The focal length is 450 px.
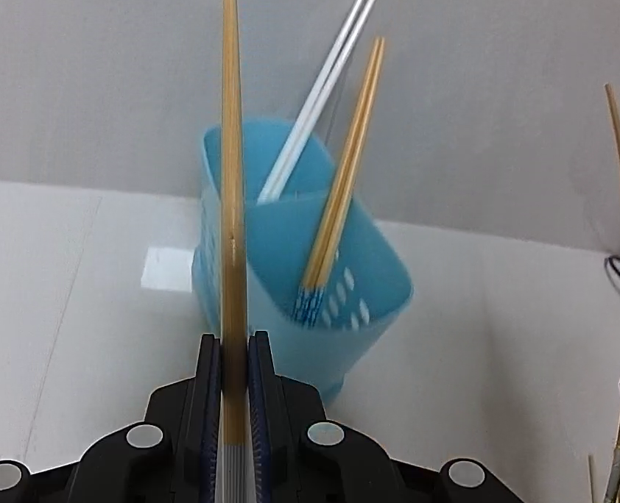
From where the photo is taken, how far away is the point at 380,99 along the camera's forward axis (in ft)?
1.146

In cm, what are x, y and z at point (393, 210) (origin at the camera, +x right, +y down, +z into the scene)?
(8.4, -4.0, 44.5)

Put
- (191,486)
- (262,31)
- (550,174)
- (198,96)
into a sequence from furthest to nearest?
1. (550,174)
2. (198,96)
3. (262,31)
4. (191,486)

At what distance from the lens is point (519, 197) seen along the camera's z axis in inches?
17.48

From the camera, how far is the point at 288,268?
0.285m

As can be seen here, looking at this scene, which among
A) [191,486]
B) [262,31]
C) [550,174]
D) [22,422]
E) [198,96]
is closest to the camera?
[191,486]

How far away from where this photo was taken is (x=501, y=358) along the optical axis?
0.384 m

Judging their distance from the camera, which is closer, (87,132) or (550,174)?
(87,132)

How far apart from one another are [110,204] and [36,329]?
14.4 cm

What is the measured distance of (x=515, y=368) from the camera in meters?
0.380

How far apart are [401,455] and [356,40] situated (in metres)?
0.303

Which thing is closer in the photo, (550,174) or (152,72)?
(152,72)

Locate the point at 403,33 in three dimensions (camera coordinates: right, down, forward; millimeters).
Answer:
(75, -160, 305)

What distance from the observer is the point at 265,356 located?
11.0 centimetres

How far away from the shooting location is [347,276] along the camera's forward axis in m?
0.289

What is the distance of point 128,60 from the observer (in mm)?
299

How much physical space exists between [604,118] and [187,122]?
400mm

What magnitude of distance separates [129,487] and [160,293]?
0.292 metres

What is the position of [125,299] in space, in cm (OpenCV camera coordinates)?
(-14.2, 3.8, 32.9)

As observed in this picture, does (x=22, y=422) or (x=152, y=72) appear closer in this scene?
(x=22, y=422)

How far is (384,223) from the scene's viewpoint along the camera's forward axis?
1.492 ft

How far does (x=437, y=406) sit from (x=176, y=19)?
35.1cm
